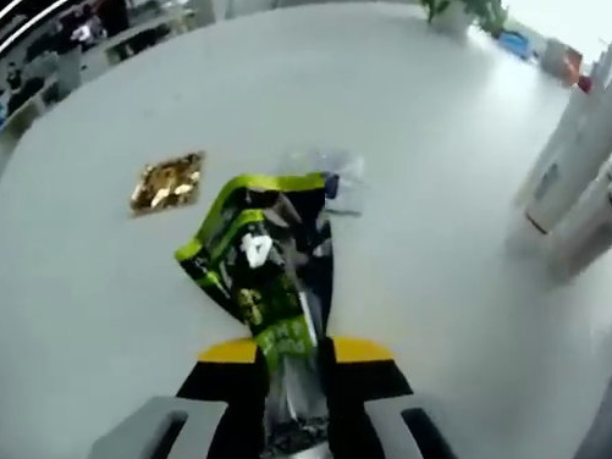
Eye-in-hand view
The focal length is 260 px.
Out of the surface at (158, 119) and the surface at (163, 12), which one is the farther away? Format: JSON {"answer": "surface at (163, 12)"}
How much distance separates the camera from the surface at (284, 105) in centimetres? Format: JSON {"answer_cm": 25.6}
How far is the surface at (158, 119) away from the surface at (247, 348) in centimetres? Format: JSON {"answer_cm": 30.0}
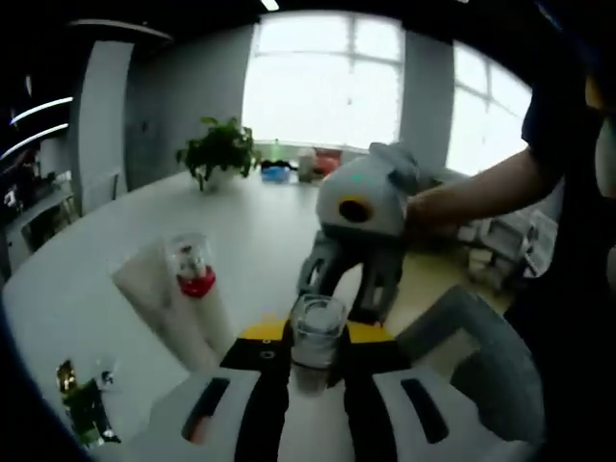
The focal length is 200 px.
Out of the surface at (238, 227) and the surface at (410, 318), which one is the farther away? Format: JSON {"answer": "surface at (410, 318)"}
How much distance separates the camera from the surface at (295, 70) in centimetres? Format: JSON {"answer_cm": 177.9}
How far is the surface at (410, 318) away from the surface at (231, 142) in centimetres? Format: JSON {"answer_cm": 155.9}
